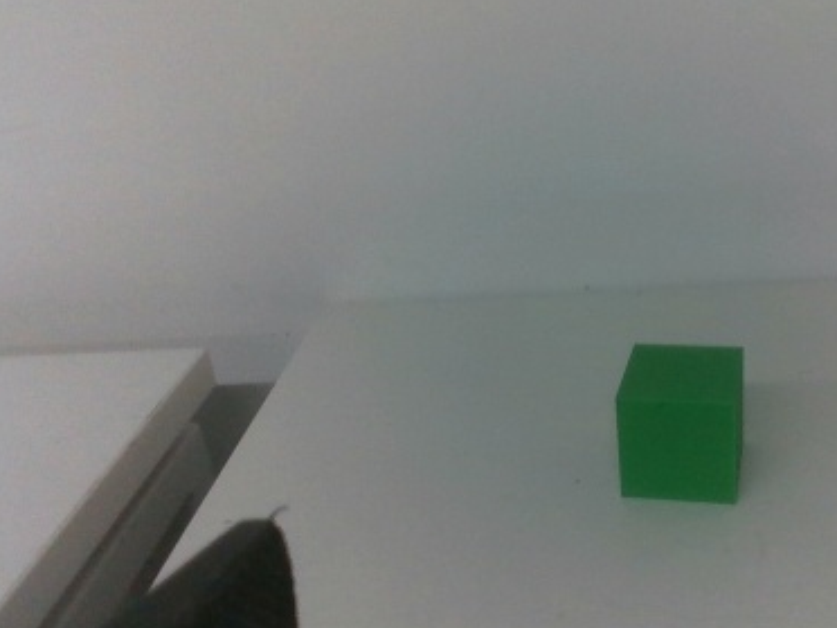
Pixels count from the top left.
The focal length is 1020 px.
Could you tell me the width of the green cube? (in cm) Tell me briefly. Probably around 5.2 cm.
What distance is the green cube from the camera at? (in cm) Tell me briefly. It's roughly 42.9 cm from the lens.
What is the true 3D distance from the grey-white ledge located at (x=10, y=460) to the green cube located at (x=682, y=419)? (in cm) Tell me briefly. ~34.0 cm
